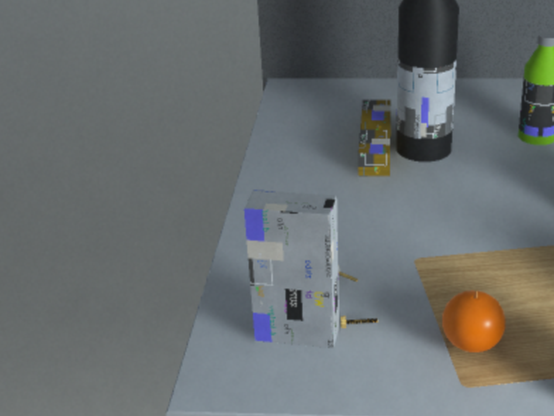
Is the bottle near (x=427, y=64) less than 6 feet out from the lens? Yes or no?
Yes
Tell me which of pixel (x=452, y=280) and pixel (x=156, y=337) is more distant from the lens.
pixel (x=156, y=337)
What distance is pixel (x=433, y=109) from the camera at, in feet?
4.2
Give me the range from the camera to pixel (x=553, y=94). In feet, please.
4.3
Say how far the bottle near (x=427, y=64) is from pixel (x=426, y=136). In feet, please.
0.4
